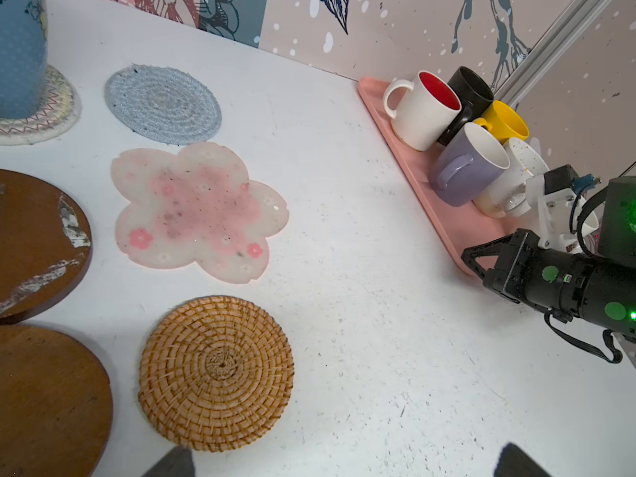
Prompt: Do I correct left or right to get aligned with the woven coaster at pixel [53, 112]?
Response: left

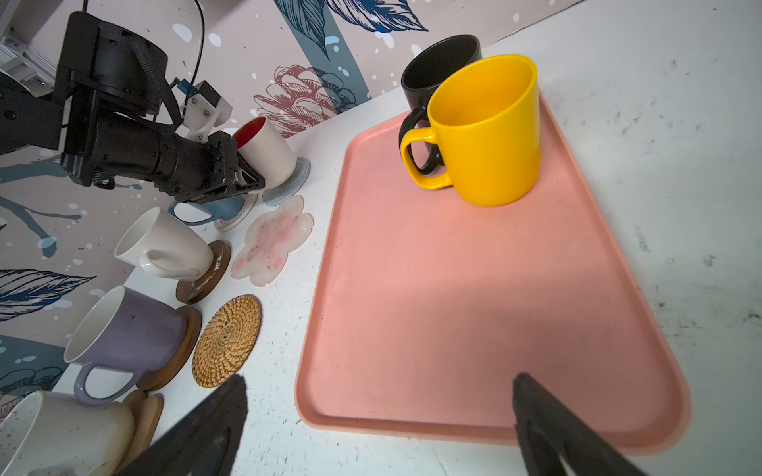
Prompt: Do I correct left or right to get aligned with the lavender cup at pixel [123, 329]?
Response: left

